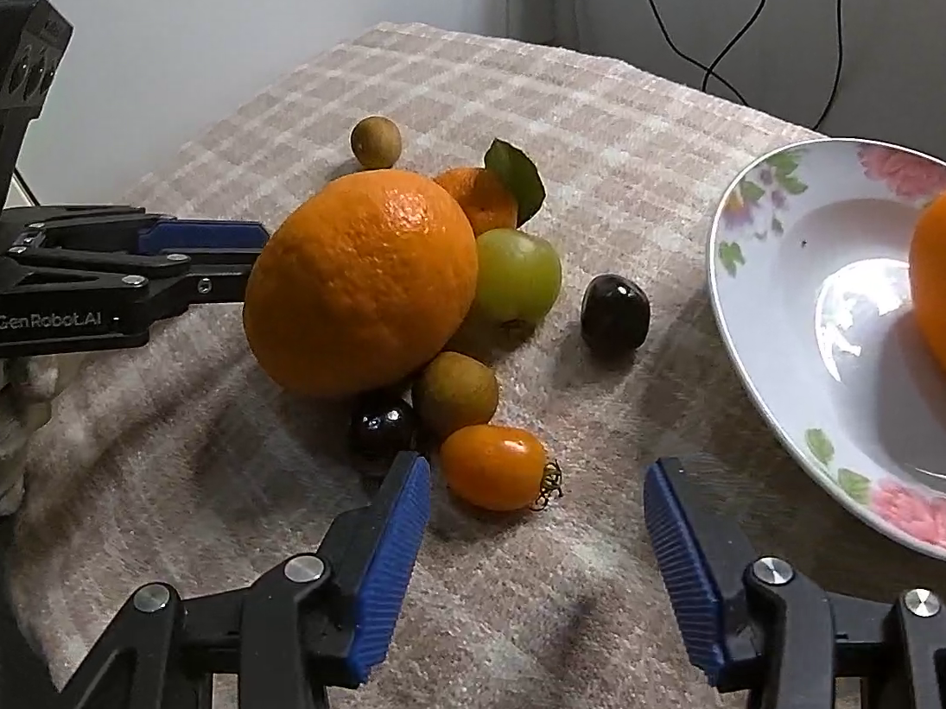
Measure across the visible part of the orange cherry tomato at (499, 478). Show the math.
True size ≈ 2.4 cm
Opposite edges: (497, 424), (502, 515)
Apparent size = √((502 - 497)² + (515 - 424)²) = 91 px
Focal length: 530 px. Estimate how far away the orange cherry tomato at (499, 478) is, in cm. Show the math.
Depth = focal length · true size / apparent size = 530 · 2.4 / 91 = 14.0 cm
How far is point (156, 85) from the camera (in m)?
0.300
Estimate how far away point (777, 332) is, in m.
0.152
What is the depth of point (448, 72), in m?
0.319
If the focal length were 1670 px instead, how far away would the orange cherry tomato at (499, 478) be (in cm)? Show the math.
Depth = focal length · true size / apparent size = 1670 · 2.4 / 91 = 44.0 cm
